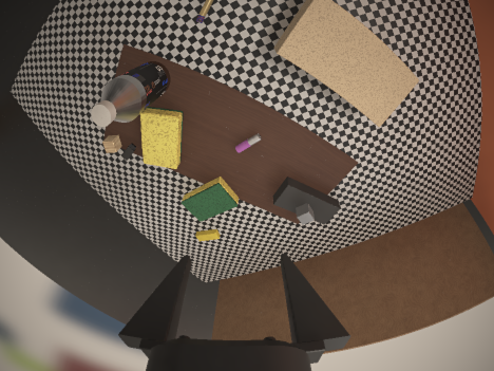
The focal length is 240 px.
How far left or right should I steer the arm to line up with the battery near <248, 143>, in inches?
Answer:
Right by 0.5 inches
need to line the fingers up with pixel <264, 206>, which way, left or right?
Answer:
Right
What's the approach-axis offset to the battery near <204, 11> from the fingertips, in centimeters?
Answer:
25.0 centimeters
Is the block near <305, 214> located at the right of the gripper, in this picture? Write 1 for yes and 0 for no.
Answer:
1
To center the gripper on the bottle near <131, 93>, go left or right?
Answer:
Left
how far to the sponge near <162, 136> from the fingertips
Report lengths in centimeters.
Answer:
31.9 centimeters
